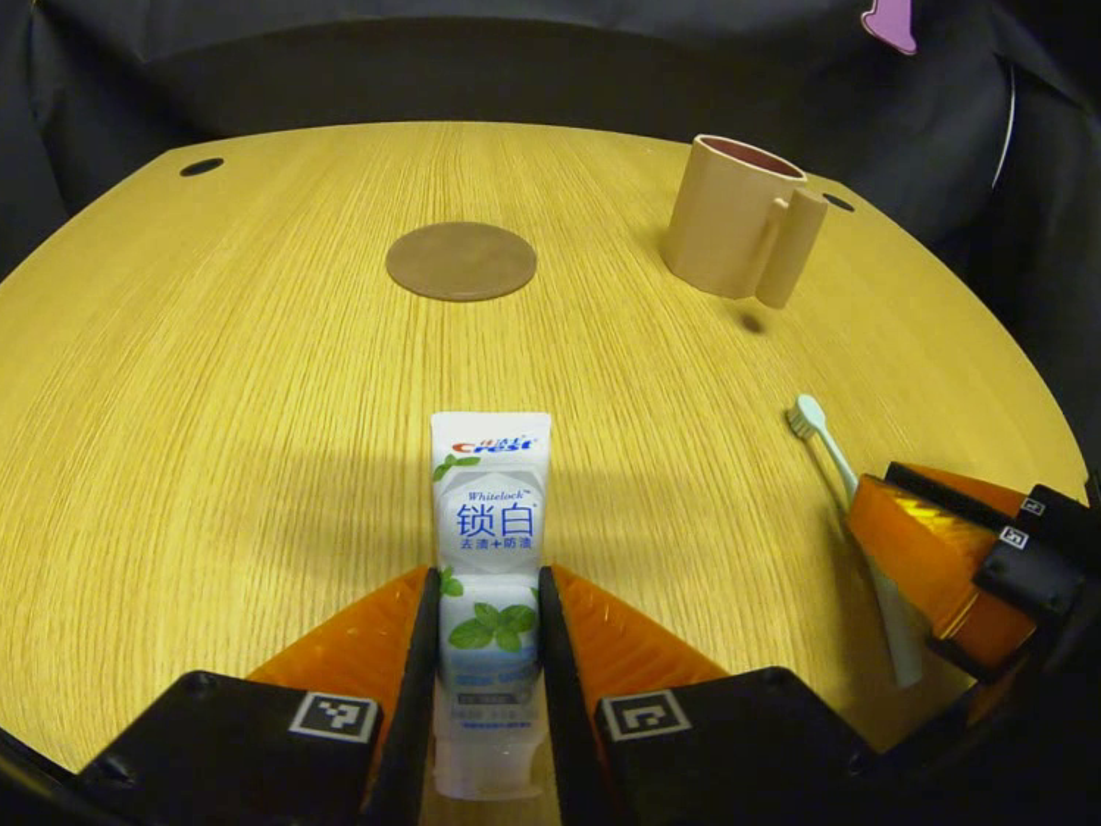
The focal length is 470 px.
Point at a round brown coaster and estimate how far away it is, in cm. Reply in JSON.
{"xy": [456, 259], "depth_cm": 27.1}
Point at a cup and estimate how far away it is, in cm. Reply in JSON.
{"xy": [750, 215], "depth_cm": 20.7}
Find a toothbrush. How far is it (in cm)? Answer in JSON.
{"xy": [801, 418], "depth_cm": 19.0}
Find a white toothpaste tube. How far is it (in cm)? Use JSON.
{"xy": [488, 443], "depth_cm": 14.1}
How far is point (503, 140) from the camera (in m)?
0.452
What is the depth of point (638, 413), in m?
0.198
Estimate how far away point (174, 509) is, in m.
0.149
